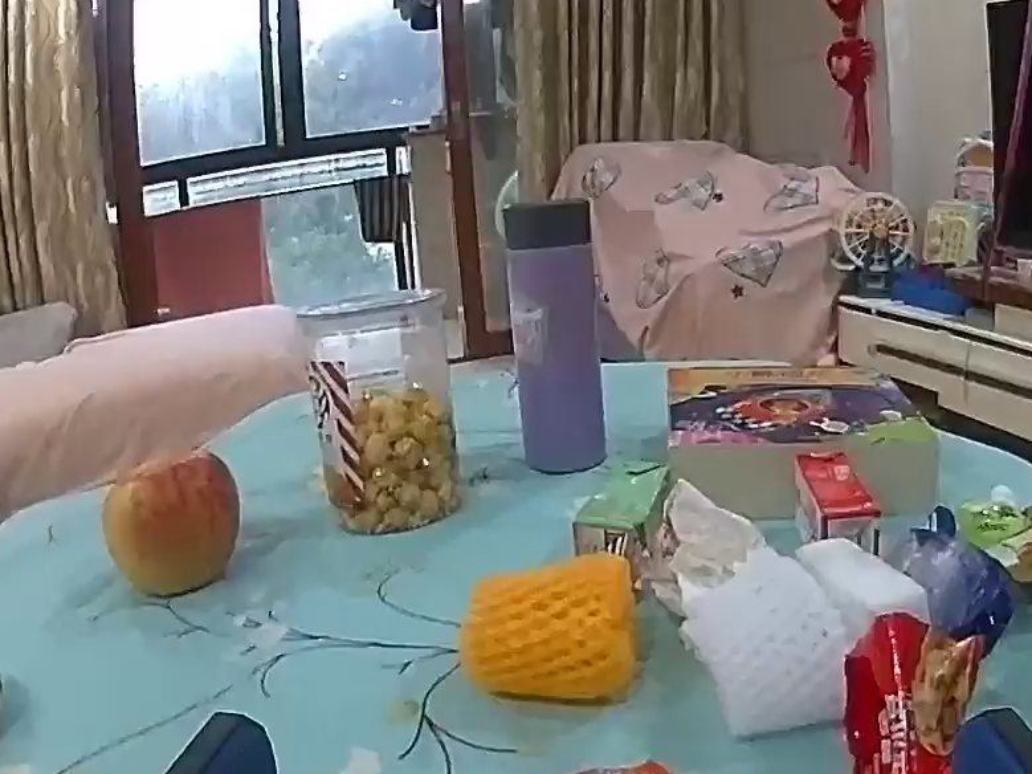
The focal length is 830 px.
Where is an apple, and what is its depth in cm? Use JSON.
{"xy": [174, 518], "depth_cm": 46.9}
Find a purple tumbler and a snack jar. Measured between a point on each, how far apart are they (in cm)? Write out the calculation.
Purple tumbler: pixel (549, 237), depth ≈ 57.0 cm
Snack jar: pixel (379, 358), depth ≈ 52.9 cm
Offset across the image ≈ 14.2 cm
Depth offset = 57.0 − 52.9 = 4.1 cm
Straight-line distance = √(offset across the image² + depth offset²) = √(14.2² + 4.1²) = 14.8 cm
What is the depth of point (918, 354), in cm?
222.5
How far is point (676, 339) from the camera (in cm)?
246.9
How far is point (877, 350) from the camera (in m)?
2.380
